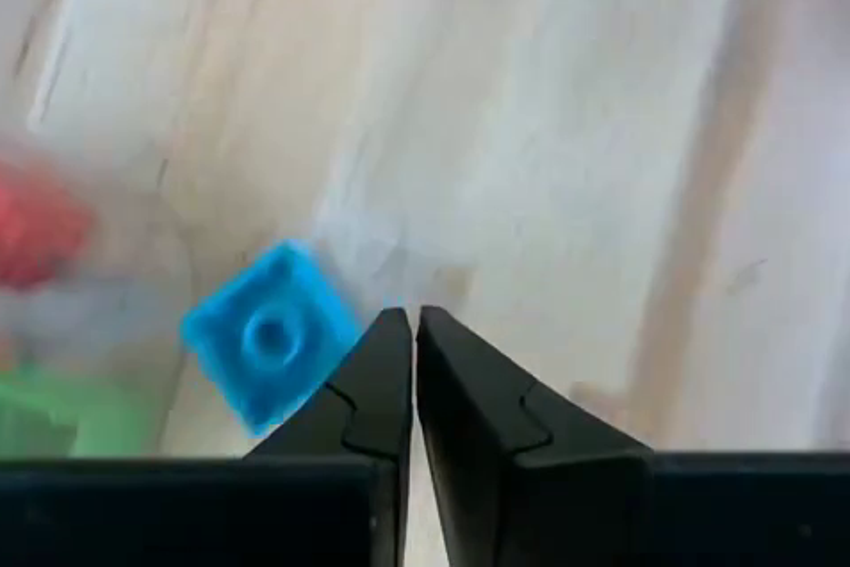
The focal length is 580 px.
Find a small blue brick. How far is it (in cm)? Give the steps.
Position in the image: (271, 332)
Endpoints: (215, 382), (334, 292)
Size in pixels = sqrt((334 - 215)^2 + (382 - 292)^2) = 149 px
Actual size ≈ 3.4 cm
Depth = focal length * actual size / size in pixels = 580 * 3.4 / 149 = 13.2 cm
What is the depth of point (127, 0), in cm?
16.7
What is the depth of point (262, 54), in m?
0.16
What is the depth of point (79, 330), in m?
0.16
